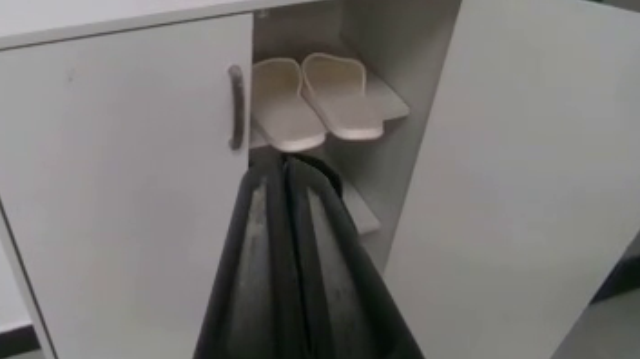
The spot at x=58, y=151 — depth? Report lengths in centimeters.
roughly 50.1 centimeters
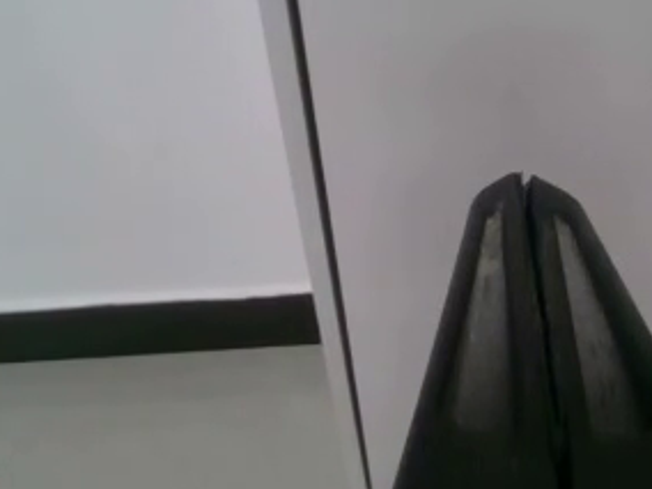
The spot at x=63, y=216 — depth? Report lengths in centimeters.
roughly 71.5 centimeters
